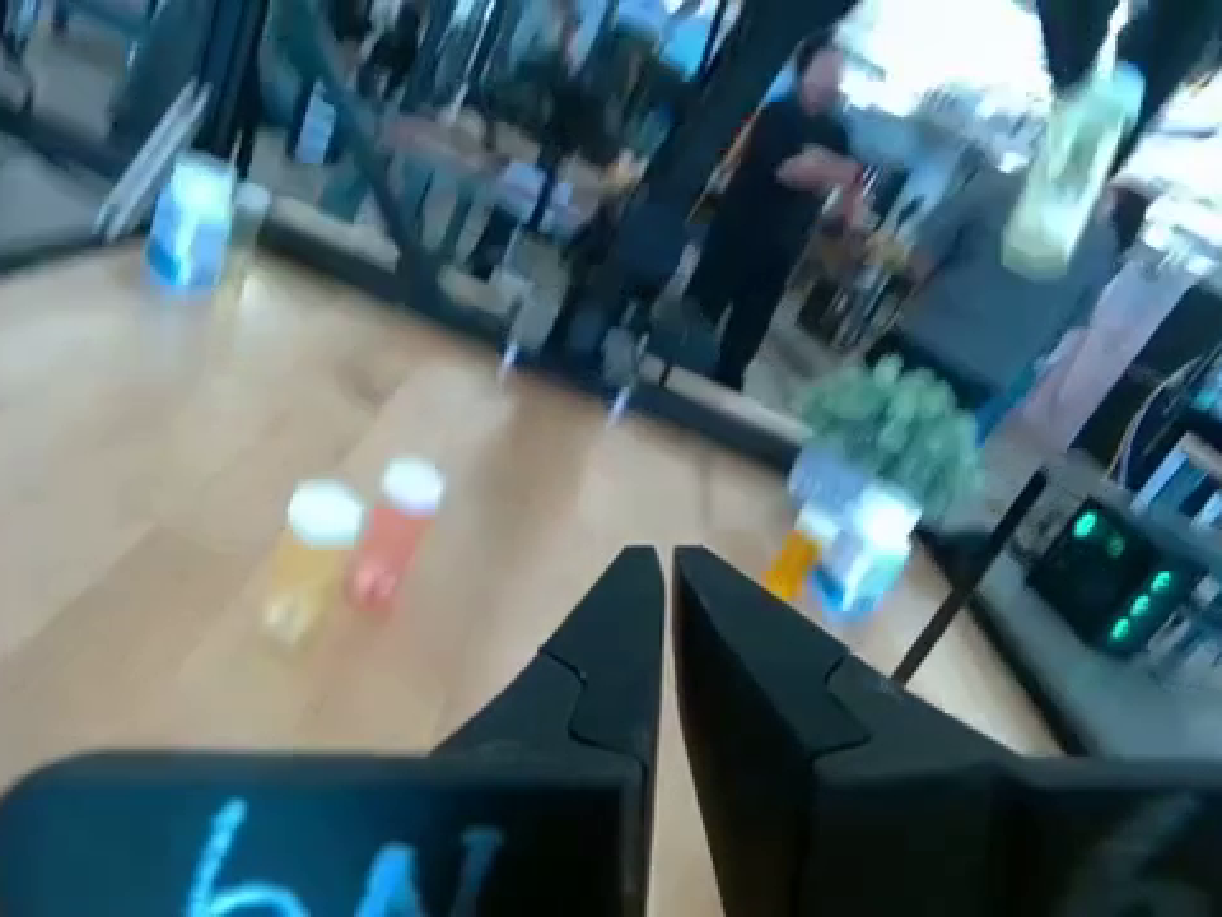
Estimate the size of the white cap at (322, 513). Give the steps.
True size ≈ 2.6 cm
Endpoints: (288, 513), (362, 513)
Size in the image = 362 - 288 = 74 px
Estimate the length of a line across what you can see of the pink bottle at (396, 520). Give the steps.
True size ≈ 6.9 cm
Endpoints: (356, 604), (425, 462)
Size in the image = √((425 - 356)² + (604 - 462)²) = 158 px
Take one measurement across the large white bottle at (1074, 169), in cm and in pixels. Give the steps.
True size ≈ 2.5 cm
Endpoints: (1038, 152), (1103, 183)
Size in the image = √((1103 - 1038)² + (183 - 152)²) = 72 px
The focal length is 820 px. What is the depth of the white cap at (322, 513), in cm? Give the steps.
Depth = focal length × true size / size in the image = 820 × 2.6 / 74 = 28.8 cm
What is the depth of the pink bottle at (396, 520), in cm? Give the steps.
Depth = focal length × true size / size in the image = 820 × 6.9 / 158 = 35.8 cm
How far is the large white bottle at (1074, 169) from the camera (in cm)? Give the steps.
Depth = focal length × true size / size in the image = 820 × 2.5 / 72 = 28.5 cm
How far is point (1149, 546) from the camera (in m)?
3.21
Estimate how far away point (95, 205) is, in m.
0.63
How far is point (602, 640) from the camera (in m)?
0.08
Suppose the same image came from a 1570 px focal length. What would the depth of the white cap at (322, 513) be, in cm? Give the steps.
Depth = focal length × true size / size in the image = 1570 × 2.6 / 74 = 55.2 cm
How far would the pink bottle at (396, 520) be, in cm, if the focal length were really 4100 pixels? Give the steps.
Depth = focal length × true size / size in the image = 4100 × 6.9 / 158 = 179.1 cm
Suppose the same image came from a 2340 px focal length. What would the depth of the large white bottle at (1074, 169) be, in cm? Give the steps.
Depth = focal length × true size / size in the image = 2340 × 2.5 / 72 = 81.2 cm
